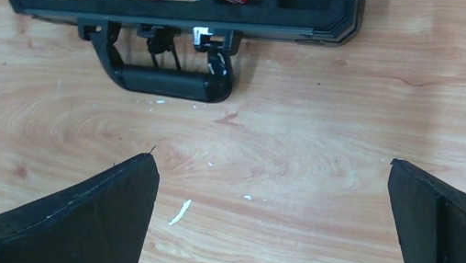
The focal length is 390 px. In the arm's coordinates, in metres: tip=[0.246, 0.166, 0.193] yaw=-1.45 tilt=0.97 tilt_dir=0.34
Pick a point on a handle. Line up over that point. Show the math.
Handle: pixel (200, 86)
Going straight down, the gripper lands at: (350, 149)
Offset right in the image ≈ -0.123 m
Offset up in the image ≈ 0.053 m
Image right, in the arm's axes = (cos(yaw), sin(yaw)) = (cos(-1.45), sin(-1.45)) = (0.121, -0.993)
Image up, in the arm's axes = (-sin(yaw), cos(yaw)) = (0.993, 0.121)
Move = offset right · image right + offset up · image up = -0.123 · (0.121, -0.993) + 0.053 · (0.993, 0.121) = (0.038, 0.129) m
New position = tip + move = (0.246, 0.166) + (0.038, 0.129) = (0.284, 0.295) m
Length of the move = √(0.038² + 0.129²) = 0.134 m
Lined up before the move (within 0.02 m)? 0.134 ≥ 0.02, so no
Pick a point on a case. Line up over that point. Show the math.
Case: pixel (303, 8)
Going straight down, the gripper lands at: (350, 149)
Offset right in the image ≈ -0.029 m
Offset up in the image ≈ 0.108 m
Image right, in the arm's axes = (cos(yaw), sin(yaw)) = (cos(-1.45), sin(-1.45)) = (0.121, -0.993)
Image up, in the arm's axes = (-sin(yaw), cos(yaw)) = (0.993, 0.121)
Move = offset right · image right + offset up · image up = -0.029 · (0.121, -0.993) + 0.108 · (0.993, 0.121) = (0.104, 0.042) m
New position = tip + move = (0.246, 0.166) + (0.104, 0.042) = (0.350, 0.208) m
Length of the move = √(0.104² + 0.042²) = 0.112 m
Lined up before the move (within 0.02 m)? 0.112 ≥ 0.02, so no
